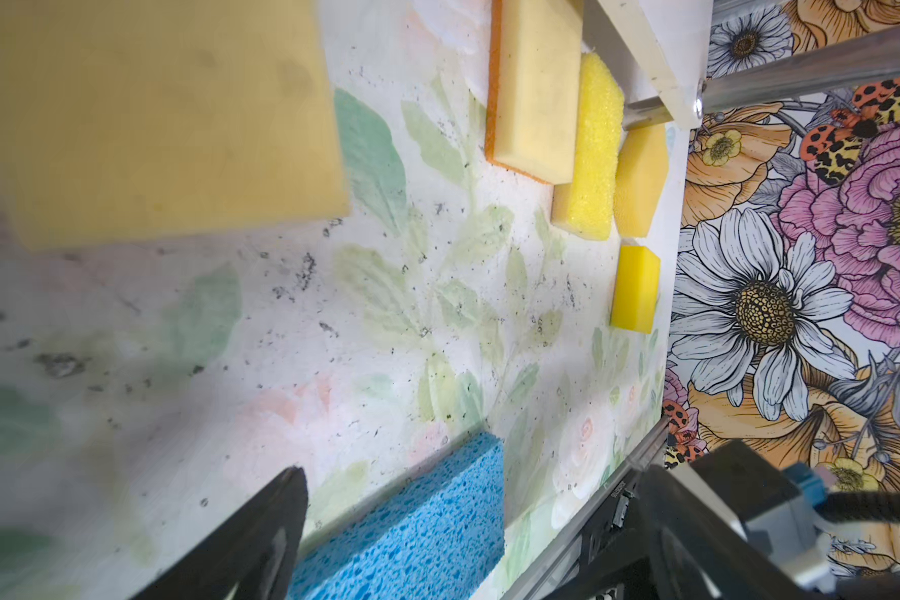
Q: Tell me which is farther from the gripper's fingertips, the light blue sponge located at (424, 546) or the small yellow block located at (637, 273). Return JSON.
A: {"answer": "small yellow block"}
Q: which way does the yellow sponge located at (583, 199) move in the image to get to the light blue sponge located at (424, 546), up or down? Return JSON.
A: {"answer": "down"}
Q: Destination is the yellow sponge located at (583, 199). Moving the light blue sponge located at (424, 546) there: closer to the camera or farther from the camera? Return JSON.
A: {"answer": "farther"}
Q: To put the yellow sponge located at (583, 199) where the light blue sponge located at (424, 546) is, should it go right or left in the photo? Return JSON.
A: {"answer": "left"}
